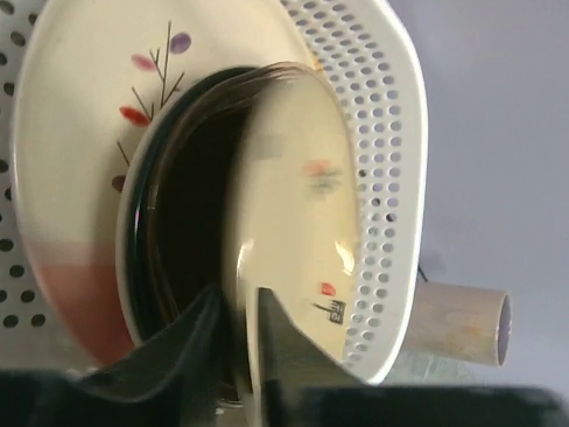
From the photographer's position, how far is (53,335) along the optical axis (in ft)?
0.656

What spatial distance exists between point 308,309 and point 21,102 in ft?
0.504

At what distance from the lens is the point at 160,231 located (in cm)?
14.8

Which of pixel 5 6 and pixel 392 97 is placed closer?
pixel 5 6

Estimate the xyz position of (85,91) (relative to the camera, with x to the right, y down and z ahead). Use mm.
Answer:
(-70, -43, 158)

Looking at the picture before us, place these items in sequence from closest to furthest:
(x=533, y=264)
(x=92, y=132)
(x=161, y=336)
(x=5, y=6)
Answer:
1. (x=161, y=336)
2. (x=92, y=132)
3. (x=5, y=6)
4. (x=533, y=264)

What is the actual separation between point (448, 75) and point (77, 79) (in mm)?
269

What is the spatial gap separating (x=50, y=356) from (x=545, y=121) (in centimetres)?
35.4

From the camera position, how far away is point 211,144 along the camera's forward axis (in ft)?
0.553

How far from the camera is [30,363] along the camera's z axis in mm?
193

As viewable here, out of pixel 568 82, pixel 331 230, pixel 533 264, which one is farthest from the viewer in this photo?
pixel 533 264

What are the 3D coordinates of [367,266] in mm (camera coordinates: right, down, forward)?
(64, 41, 354)

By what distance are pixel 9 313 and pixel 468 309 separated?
456 mm

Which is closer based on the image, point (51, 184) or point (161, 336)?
point (161, 336)

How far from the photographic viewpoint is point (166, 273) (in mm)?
149

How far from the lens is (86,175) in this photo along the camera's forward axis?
15.9cm

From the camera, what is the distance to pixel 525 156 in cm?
38.0

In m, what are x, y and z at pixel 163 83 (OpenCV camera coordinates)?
(-0.050, -0.054, 0.190)

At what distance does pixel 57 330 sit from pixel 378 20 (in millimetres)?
251

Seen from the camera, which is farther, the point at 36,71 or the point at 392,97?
the point at 392,97

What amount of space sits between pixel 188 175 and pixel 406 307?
232 mm

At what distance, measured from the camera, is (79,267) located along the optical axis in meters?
0.156

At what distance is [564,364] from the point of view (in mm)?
723
